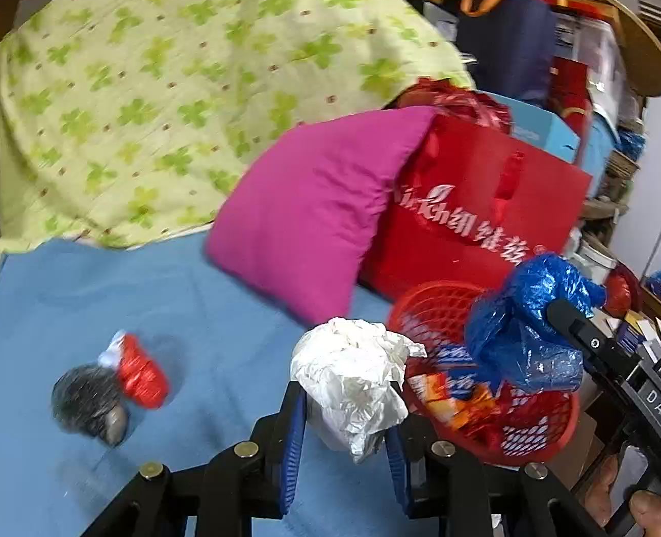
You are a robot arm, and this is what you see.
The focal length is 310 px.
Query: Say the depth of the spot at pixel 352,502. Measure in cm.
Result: About 25.8 centimeters from the camera.
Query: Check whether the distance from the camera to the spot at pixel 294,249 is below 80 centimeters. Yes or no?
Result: Yes
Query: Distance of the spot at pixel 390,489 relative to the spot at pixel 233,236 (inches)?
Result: My estimate is 18.2 inches.
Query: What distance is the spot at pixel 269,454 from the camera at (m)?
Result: I'd estimate 0.071 meters.
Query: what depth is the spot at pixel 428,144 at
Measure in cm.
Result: Maybe 44.5 centimeters.
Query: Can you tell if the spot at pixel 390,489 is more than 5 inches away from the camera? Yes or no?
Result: Yes
